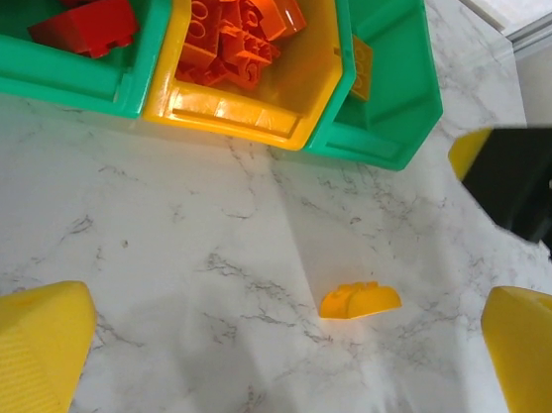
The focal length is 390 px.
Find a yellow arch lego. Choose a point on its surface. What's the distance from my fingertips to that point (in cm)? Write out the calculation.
Where the fingertips would meet: at (288, 304), depth ≈ 9.5 cm
Yellow arch lego: at (361, 300), depth ≈ 29.4 cm
Ahead = object depth - fingertip depth = 29.4 - 9.5 = 19.9 cm
Right of the fingertips ≈ 5.7 cm
Down from the fingertips ≈ 5.9 cm
Total distance = √(ahead² + right² + down²) = √(19.9² + 5.7² + 5.9²) = 21.5 cm
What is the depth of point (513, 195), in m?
0.200
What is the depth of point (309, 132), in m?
0.288
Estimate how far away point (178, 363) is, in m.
0.237
